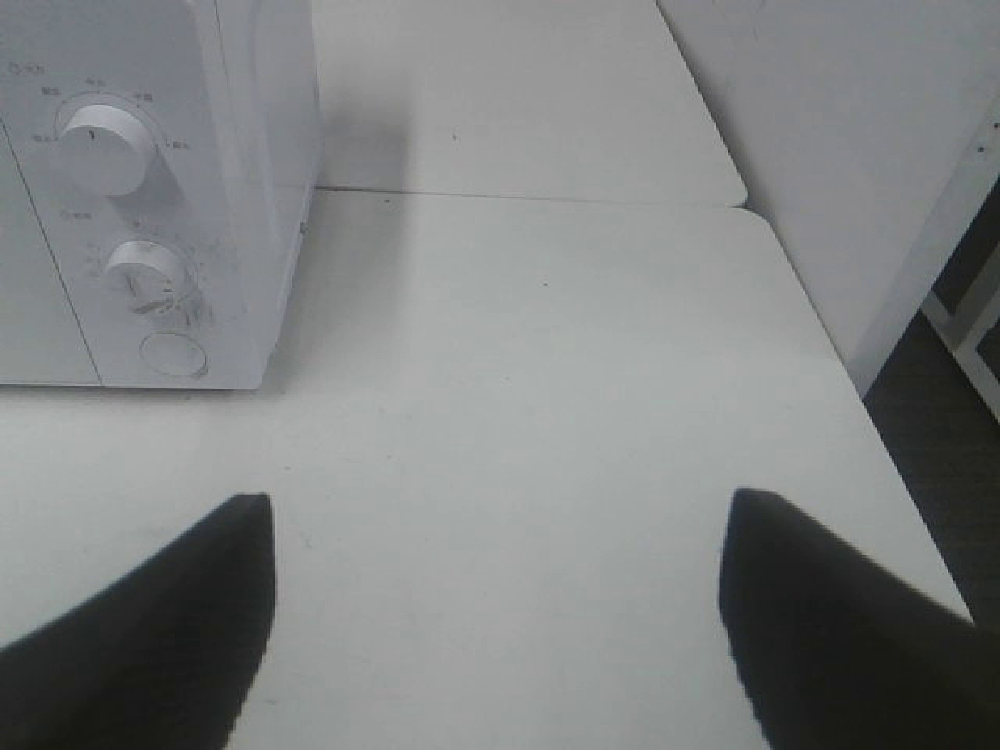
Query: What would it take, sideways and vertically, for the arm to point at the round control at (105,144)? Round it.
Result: 0.17 m to the left, 0.03 m up.
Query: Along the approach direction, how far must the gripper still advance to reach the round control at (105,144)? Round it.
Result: 0.26 m.
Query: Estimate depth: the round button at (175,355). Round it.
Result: 0.46 m.
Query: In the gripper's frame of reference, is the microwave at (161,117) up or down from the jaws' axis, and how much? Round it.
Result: 0.04 m up.
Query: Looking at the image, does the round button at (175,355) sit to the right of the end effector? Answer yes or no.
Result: No.
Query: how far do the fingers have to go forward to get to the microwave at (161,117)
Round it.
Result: 0.27 m.
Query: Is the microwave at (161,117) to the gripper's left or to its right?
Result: Left.
